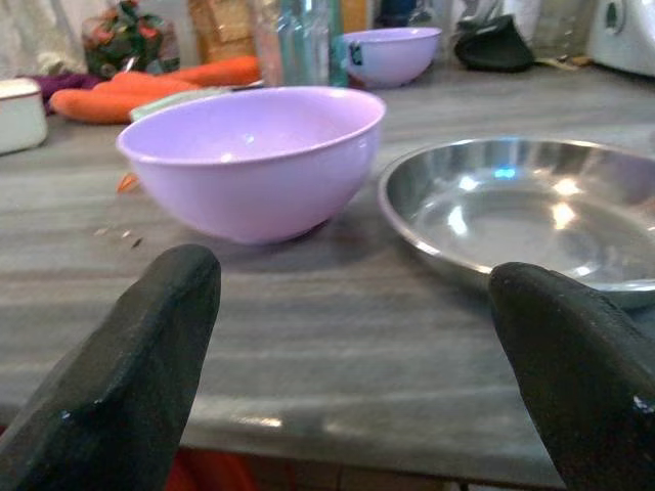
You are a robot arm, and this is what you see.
What's the 3D distance the bowl at pixel [254, 160] to the surface at [433, 380]?
Answer:
roughly 10.9 cm
Can you tell if the surface at [171, 457] is closer to the camera than the bowl at pixel [254, 160]? Write 1 for yes and 0 for no.
Answer:
1
Depth of the surface at [318, 320] from the viewer?
Answer:
roughly 18.1 cm
how far away is the surface at [430, 206] from the camera in this shot
Answer:
roughly 23.9 cm
